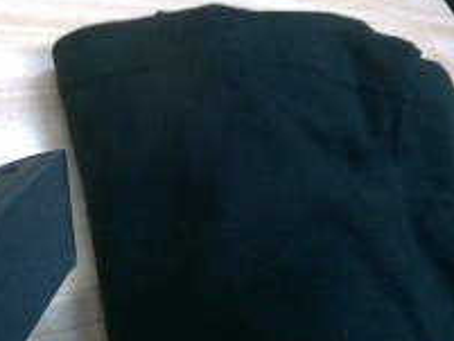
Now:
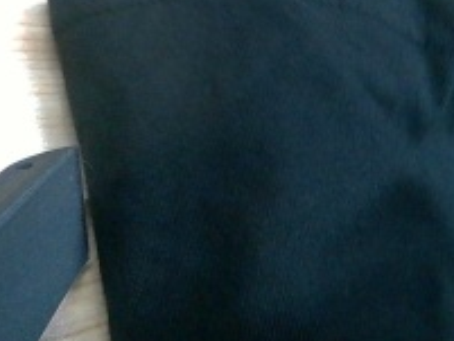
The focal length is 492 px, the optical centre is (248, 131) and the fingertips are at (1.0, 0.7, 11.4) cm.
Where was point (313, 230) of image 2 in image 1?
[250, 243]
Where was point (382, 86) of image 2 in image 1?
[320, 126]
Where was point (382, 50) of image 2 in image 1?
[320, 97]
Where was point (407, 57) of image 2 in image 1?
[343, 100]
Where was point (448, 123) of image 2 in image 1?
[389, 150]
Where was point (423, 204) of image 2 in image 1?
[348, 219]
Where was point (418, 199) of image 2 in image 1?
[343, 215]
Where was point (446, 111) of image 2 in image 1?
[382, 142]
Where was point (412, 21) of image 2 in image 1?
[347, 70]
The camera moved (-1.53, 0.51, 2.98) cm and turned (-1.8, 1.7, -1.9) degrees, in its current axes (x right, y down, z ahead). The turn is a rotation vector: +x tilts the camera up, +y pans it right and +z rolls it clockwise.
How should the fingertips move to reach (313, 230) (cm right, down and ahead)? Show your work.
Match in image 1: (250, 243)
Lens distortion: small
With the camera's turn undone = (250, 243) rotated by (1.8, -1.7, 1.9) degrees = (232, 227)
Parallax in x = 232 - 313 = -81 px
Pixels from centre = 232 - 248 = -16 px
Depth = (focal length * move right - pixels from centre * move ahead) / parallax = (492 * (-1.53) - (-16) * 2.98) / (-81) = (-752.76 - (-47.68)) / (-81) = -705.08 / (-81) = 8.7 cm
Right of the camera = (x - centre x) * depth / focal length = (313 - 248) * 8.7 / 492 = 1.1 cm
Down from the camera = (y - centre y) * depth / focal length = (230 - 131) * 8.7 / 492 = 1.8 cm
From the fingertips = (right, down, depth) - fingertips = (1.1, 1.8, 8.7) - (1.0, 0.7, 11.4) = (0.1, 1.1, -2.7) cm
Between the fingers? maybe
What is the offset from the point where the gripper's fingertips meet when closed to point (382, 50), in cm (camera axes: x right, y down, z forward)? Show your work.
Match in image 1: (320, 97)
Lens distortion: small
With the camera's turn undone = (320, 97) rotated by (1.8, -1.7, 1.9) degrees = (307, 84)
Parallax in x = 307 - 382 = -75 px
Pixels from centre = 307 - 248 = 59 px
Depth = (focal length * move right - pixels from centre * move ahead) / parallax = (492 * (-1.53) - 59 * 2.98) / (-75) = (-752.76 - 175.82) / (-75) = -928.58 / (-75) = 12.4 cm
Right of the camera = (x - centre x) * depth / focal length = (382 - 248) * 12.4 / 492 = 3.4 cm
Down from the camera = (y - centre y) * depth / focal length = (50 - 131) * 12.4 / 492 = -2.0 cm
From the fingertips = (right, down, depth) - fingertips = (3.4, -2.0, 12.4) - (1.0, 0.7, 11.4) = (2.4, -2.7, 1.0) cm
Between the fingers? no
